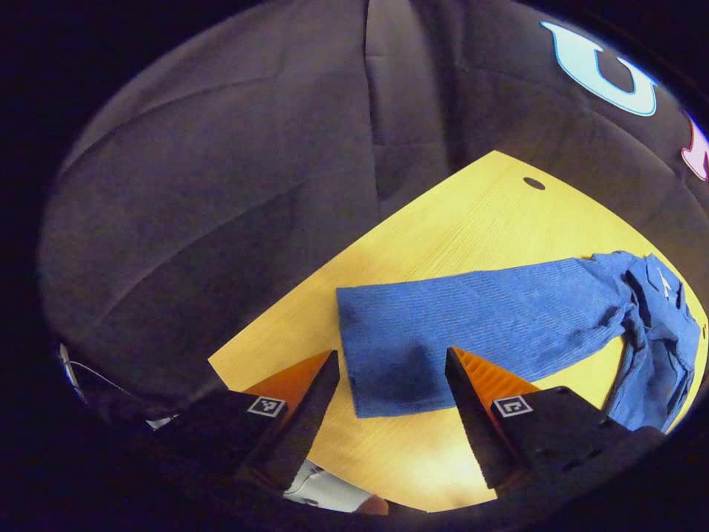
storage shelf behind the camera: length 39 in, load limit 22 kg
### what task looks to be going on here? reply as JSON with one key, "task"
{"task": "handling or folding a garment"}

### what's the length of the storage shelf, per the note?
39 in

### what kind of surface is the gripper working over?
a light wood-look tabletop

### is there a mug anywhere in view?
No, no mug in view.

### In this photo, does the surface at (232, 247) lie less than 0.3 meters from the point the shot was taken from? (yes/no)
no

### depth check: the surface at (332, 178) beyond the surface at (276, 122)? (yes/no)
yes

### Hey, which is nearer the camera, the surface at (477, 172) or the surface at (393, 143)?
the surface at (477, 172)

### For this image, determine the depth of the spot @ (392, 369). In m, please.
0.164 meters

